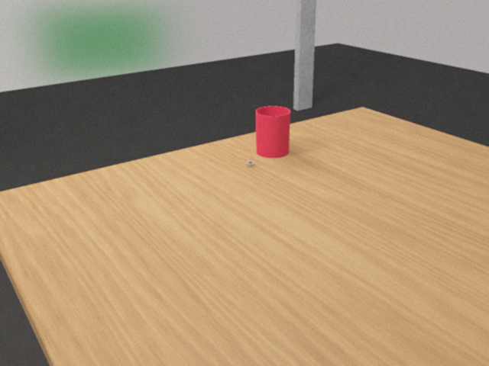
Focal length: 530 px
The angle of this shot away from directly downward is 65°.
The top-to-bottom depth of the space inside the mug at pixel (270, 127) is 9.6 cm.
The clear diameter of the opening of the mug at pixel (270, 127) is 7.4 cm.
